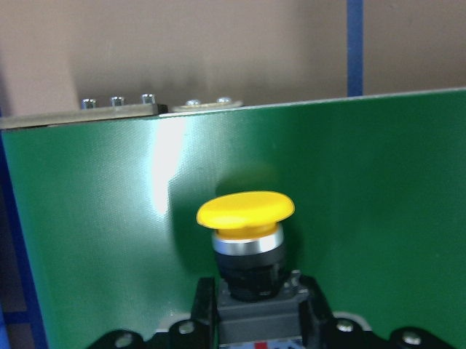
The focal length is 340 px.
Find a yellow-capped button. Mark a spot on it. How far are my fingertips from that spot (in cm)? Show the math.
Where the fingertips would meet: pixel (261, 296), depth: about 16.0 cm
Yellow-capped button: pixel (247, 211), depth: about 13.6 cm
Forward = object depth - fingertip depth = 13.6 - 16.0 = -2.4 cm
Right of the fingertips: about -0.7 cm
Down from the fingertips: about -4.3 cm
Distance = sqrt(forward^2 + right^2 + down^2) = sqrt((-2.4)^2 + (-0.7)^2 + (-4.3)^2) = 5.0 cm
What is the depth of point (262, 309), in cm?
13.6
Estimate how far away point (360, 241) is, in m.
0.17
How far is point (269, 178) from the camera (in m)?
0.16
